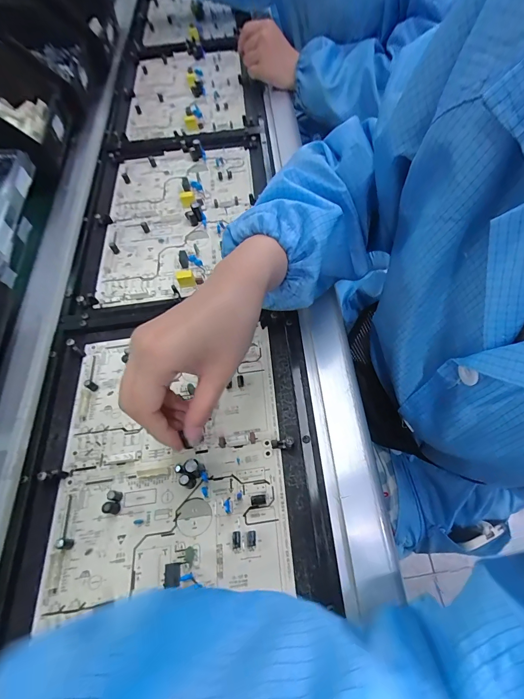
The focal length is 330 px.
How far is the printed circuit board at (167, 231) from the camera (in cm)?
45.4
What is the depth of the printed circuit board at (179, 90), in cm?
61.3
